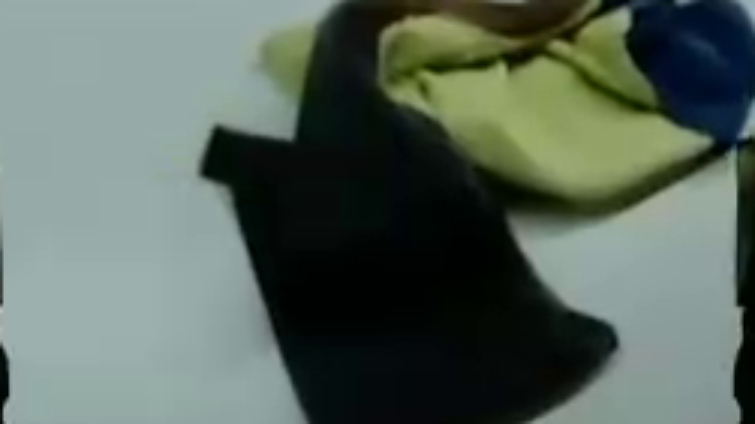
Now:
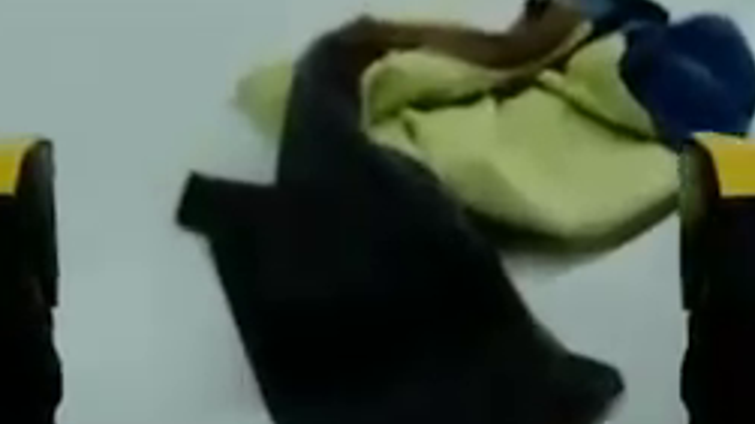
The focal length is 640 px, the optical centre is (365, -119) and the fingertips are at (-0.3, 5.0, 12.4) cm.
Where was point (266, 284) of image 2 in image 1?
[284, 234]
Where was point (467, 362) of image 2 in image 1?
[472, 315]
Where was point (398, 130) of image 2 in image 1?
[413, 90]
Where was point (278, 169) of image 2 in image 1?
[298, 126]
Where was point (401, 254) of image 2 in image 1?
[416, 211]
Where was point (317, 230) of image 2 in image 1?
[333, 185]
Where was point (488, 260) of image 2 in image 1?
[495, 217]
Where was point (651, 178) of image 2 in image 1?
[654, 147]
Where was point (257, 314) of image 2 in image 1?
[275, 262]
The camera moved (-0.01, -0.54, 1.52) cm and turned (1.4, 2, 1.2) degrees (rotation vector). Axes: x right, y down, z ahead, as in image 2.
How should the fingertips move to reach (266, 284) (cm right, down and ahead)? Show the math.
Match in image 1: (284, 234)
Lens distortion: too large to triangulate
Estimated depth ~ 19.4 cm
Right of the camera ~ -3.6 cm
Down from the camera ~ 14.4 cm
Offset = (right, down, depth) - fingertips = (-3.6, 14.4, 19.4) - (-0.3, 5.0, 12.4) = (-3.3, 9.4, 7.0) cm
Between the fingers? no
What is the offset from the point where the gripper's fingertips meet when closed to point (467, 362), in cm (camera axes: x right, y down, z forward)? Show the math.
Match in image 1: (472, 315)
Lens distortion: too large to triangulate
Estimated depth ~ 17.8 cm
Right of the camera ~ 3.6 cm
Down from the camera ~ 17.1 cm
Offset = (right, down, depth) - fingertips = (3.6, 17.1, 17.8) - (-0.3, 5.0, 12.4) = (3.9, 12.1, 5.4) cm
Between the fingers? no
